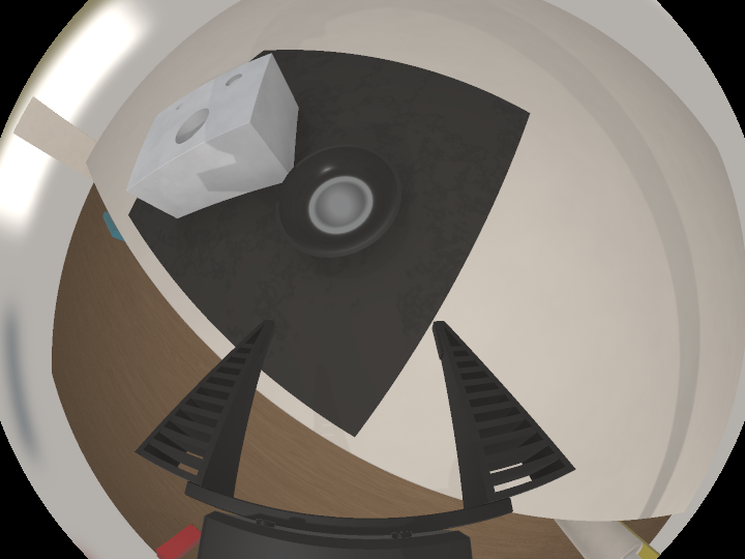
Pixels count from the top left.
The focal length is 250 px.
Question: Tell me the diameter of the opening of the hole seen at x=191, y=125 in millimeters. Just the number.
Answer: 37

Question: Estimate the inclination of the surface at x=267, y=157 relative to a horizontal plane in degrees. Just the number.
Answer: 90

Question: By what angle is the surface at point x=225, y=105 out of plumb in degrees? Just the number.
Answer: 90

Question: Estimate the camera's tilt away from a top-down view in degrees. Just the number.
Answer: 12

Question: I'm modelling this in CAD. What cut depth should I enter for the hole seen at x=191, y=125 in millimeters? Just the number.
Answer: 14

